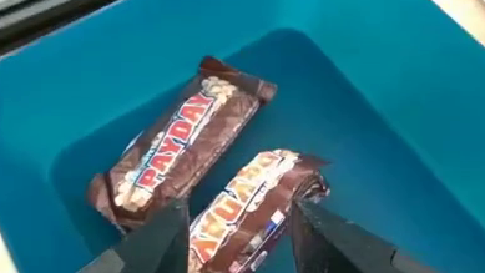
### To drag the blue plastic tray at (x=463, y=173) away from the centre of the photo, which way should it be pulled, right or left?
Right

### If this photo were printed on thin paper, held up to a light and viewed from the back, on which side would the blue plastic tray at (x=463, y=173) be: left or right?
Left

